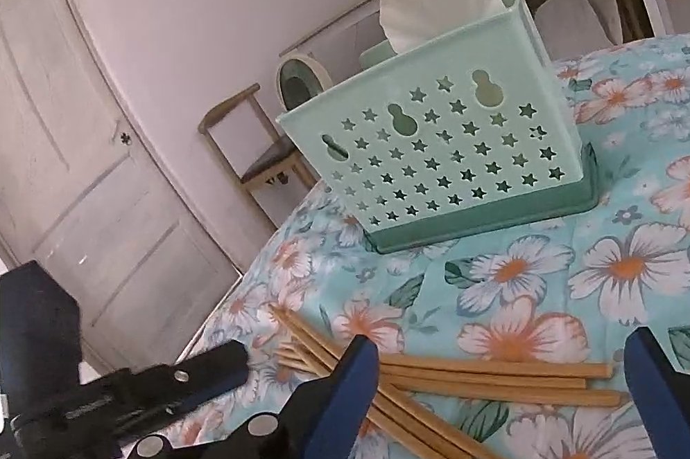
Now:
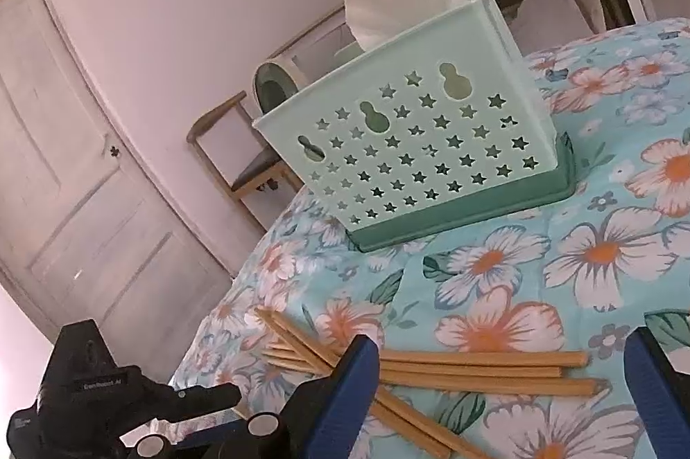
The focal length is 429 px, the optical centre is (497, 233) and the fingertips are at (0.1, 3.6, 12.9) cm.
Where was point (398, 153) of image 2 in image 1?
[424, 157]
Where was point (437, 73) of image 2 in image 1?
[470, 80]
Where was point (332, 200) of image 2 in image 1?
[352, 200]
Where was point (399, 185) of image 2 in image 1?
[423, 189]
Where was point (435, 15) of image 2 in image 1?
[471, 22]
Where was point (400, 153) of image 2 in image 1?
[426, 157]
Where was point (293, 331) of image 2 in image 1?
[308, 331]
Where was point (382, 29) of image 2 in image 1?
[416, 33]
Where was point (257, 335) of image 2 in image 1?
[270, 332]
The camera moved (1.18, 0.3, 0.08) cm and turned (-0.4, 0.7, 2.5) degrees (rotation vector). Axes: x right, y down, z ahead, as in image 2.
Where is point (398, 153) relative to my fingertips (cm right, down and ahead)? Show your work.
In image 1: (424, 157)
Lens distortion: too large to triangulate
Depth ≈ 27.3 cm
Right of the camera ≈ -6.5 cm
Down from the camera ≈ -5.3 cm
Offset = (right, down, depth) − fingertips = (-6.5, -5.3, 27.3) − (0.1, 3.6, 12.9) = (-6.6, -8.9, 14.4) cm
Would closing now pinch that exact spot? no
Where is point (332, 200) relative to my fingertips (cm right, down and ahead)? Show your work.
In image 1: (352, 200)
Lens distortion: too large to triangulate
Depth ≈ 31.2 cm
Right of the camera ≈ -12.7 cm
Down from the camera ≈ -2.5 cm
Offset = (right, down, depth) − fingertips = (-12.7, -2.5, 31.2) − (0.1, 3.6, 12.9) = (-12.8, -6.1, 18.3) cm
Would closing now pinch that exact spot? no
